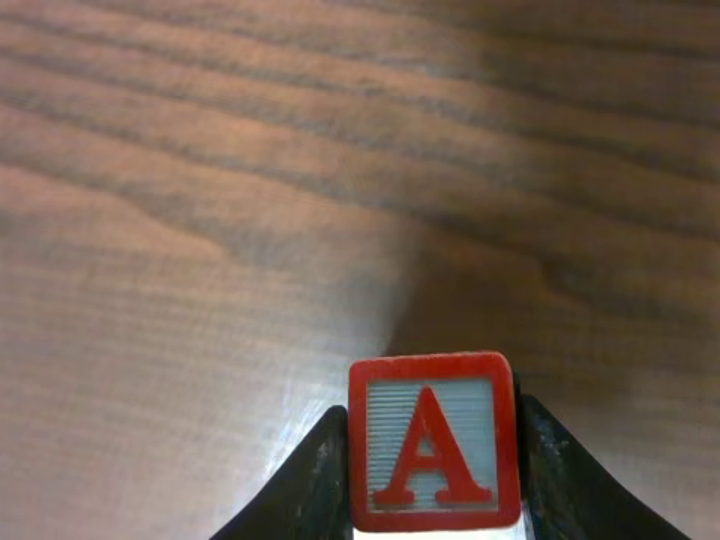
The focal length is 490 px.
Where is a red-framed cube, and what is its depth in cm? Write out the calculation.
Pixel: (432, 437)
Endpoints: (350, 445), (515, 438)
Apparent size = √((515 − 350)² + (445 − 438)²) = 165 px
Physical size ≈ 2.8 cm
Depth = focal length × physical size ÷ apparent size = 490 × 2.8 ÷ 165 = 8.3 cm
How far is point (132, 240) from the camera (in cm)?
12.9
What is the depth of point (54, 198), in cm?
13.1
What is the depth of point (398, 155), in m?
0.12
